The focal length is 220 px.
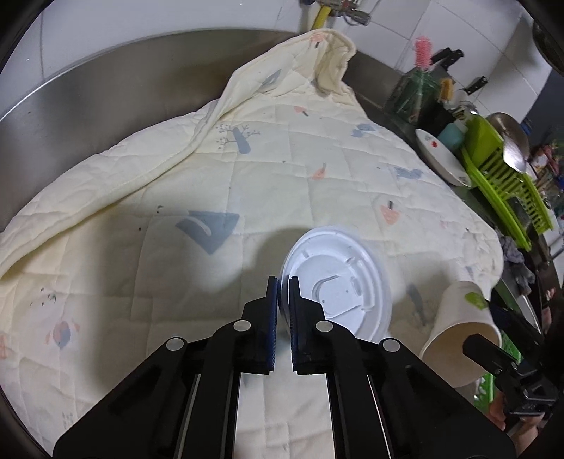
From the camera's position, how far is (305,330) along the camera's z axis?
78 mm

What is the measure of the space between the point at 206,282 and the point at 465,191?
57.6 cm

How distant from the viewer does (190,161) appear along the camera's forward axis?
0.186m

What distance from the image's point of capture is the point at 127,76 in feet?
0.402

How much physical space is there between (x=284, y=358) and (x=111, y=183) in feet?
0.596

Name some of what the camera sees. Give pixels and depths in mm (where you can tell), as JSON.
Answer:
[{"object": "cream quilted cloth", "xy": [176, 197], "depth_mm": 163}, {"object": "steel counter", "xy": [106, 88]}, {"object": "white plastic cup lid", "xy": [338, 282], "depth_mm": 158}]

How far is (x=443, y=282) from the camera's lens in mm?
196

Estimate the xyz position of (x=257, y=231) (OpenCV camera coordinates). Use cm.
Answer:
(-2.0, 0.3, 16.9)

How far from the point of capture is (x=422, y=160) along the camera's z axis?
0.366 metres

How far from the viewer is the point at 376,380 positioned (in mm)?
58

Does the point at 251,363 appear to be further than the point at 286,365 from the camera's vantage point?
No

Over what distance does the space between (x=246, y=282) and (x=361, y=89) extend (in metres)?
0.589

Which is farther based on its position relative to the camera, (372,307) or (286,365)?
(372,307)

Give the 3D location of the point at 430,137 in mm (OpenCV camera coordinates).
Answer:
(383, -236, 437)

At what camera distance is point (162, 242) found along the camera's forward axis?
140mm

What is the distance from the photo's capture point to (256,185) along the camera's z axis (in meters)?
0.194

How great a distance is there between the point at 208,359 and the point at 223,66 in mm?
298

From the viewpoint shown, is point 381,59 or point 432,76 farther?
point 432,76
